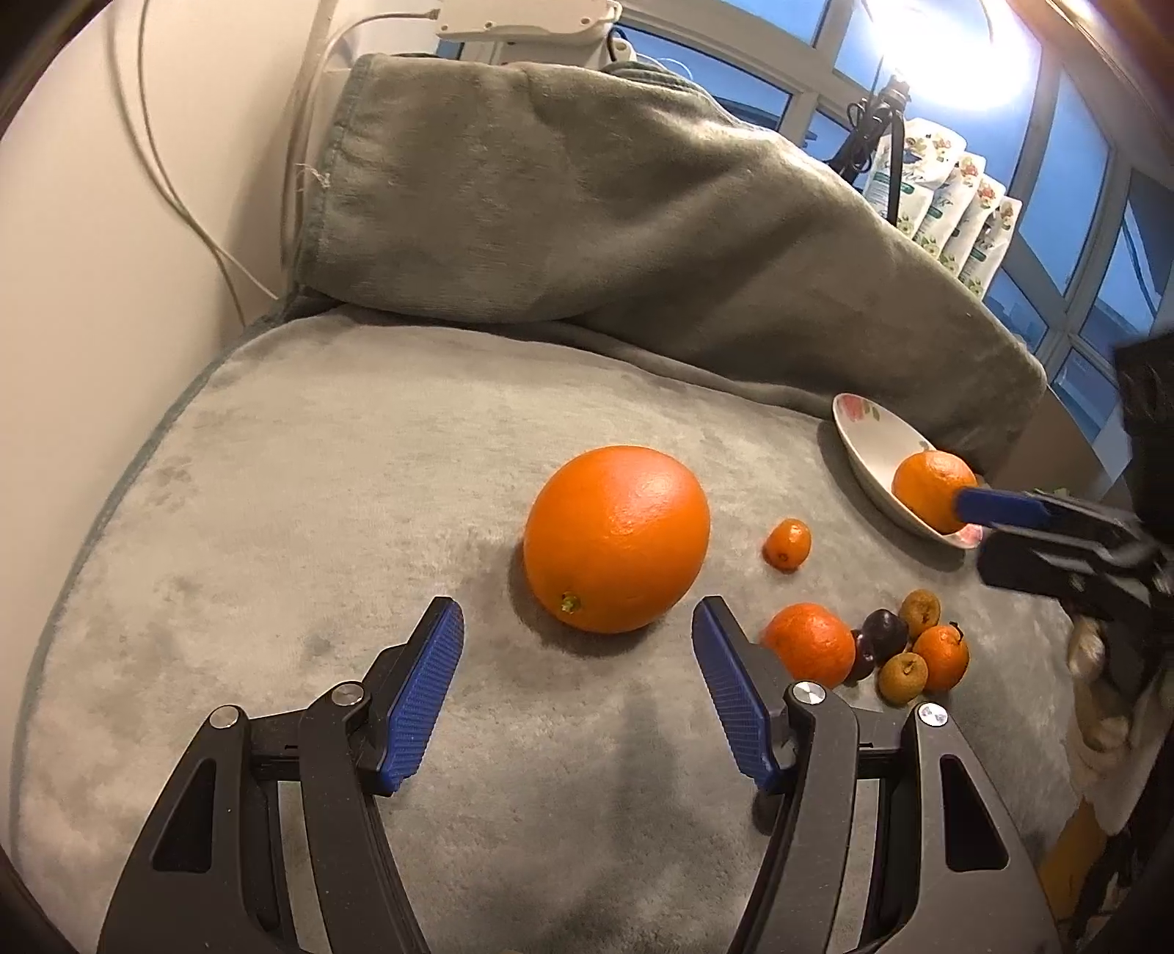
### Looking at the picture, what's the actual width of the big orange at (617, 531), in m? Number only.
0.06

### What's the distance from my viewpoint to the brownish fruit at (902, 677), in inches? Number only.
6

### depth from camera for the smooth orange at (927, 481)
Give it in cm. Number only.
24

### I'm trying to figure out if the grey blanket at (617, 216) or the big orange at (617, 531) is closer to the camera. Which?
big orange

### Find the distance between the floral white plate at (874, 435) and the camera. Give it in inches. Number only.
14

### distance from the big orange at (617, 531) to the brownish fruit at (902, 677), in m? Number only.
0.16

